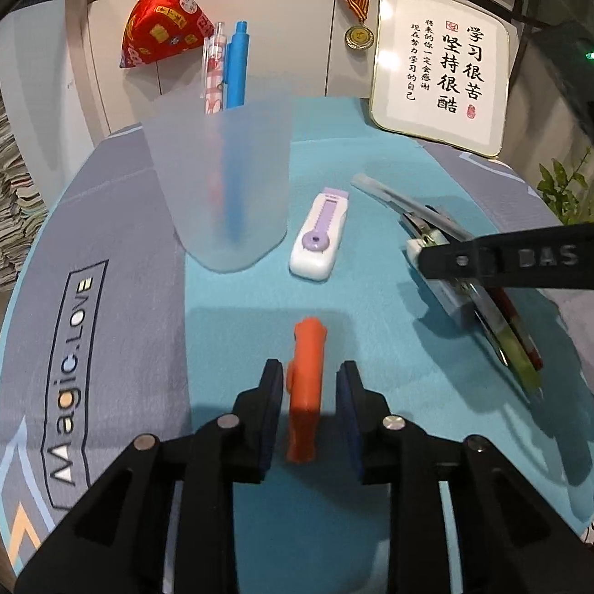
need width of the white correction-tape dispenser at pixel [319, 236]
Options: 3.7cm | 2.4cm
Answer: 2.4cm
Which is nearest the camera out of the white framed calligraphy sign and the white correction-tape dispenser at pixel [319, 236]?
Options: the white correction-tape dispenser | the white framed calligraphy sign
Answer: the white correction-tape dispenser
